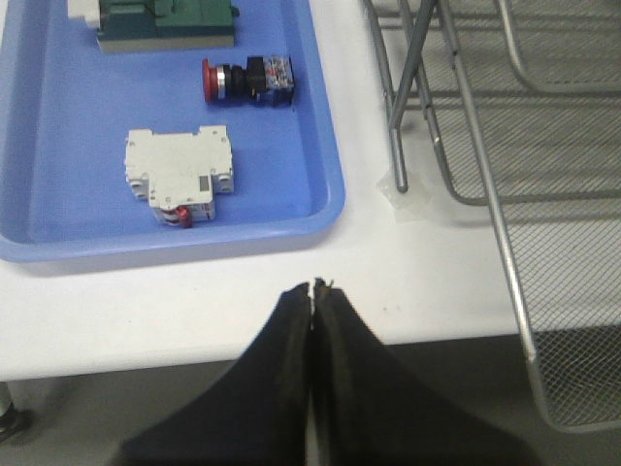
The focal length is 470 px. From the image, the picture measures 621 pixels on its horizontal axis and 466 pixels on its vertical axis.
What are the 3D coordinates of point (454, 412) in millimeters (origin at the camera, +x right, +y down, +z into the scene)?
(20, 28, 67)

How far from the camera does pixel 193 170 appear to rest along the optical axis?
35.0 cm

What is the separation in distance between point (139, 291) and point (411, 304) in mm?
205

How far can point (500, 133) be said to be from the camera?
43.0cm

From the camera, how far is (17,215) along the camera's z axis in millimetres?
350

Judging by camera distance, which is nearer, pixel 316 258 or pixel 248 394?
pixel 248 394

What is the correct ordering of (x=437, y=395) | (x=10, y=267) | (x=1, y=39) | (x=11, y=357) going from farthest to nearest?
1. (x=1, y=39)
2. (x=10, y=267)
3. (x=11, y=357)
4. (x=437, y=395)

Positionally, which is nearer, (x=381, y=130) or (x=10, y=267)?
(x=10, y=267)

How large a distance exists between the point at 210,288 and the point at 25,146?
0.184 metres

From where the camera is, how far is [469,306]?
0.372 meters

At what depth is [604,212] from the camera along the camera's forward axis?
41.4cm

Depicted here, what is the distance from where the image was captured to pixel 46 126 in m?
0.394

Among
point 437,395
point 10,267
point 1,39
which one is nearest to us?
point 437,395

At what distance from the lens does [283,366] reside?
80 mm

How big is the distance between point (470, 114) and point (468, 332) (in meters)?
0.170

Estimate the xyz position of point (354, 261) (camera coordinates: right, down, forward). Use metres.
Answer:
(0.034, 0.040, 0.379)

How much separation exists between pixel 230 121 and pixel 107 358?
0.687ft

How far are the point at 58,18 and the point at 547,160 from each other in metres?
0.460

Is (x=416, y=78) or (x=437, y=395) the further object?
(x=416, y=78)

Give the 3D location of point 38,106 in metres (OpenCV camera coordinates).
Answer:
(-0.227, -0.087, 0.399)

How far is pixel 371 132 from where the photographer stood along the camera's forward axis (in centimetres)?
43.3

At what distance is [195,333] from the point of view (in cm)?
34.2

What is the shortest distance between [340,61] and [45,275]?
1.028 feet
